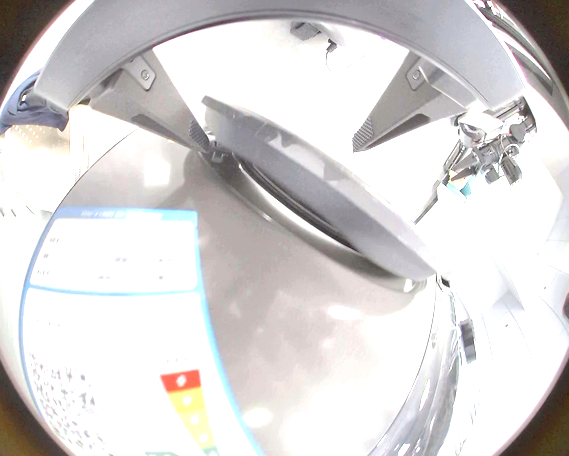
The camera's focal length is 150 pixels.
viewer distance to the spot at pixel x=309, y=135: 67.3 cm
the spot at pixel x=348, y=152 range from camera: 84.2 cm
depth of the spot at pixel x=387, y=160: 103.1 cm
